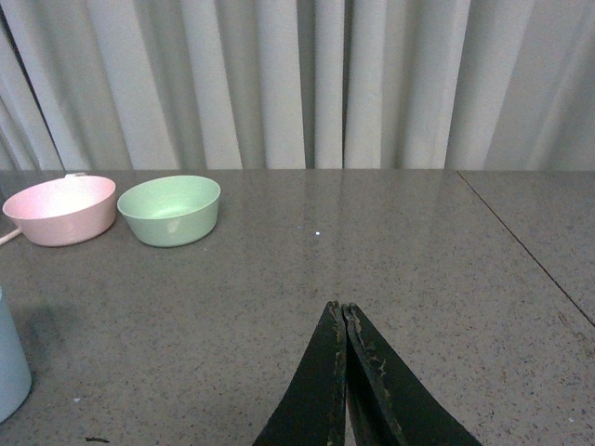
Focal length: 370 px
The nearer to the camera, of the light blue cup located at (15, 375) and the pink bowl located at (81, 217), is the light blue cup.
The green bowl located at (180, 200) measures 10.8 centimetres across.
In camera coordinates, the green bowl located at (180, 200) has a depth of 49.5 centimetres.
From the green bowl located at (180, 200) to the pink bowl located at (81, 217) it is 12.2 centimetres.
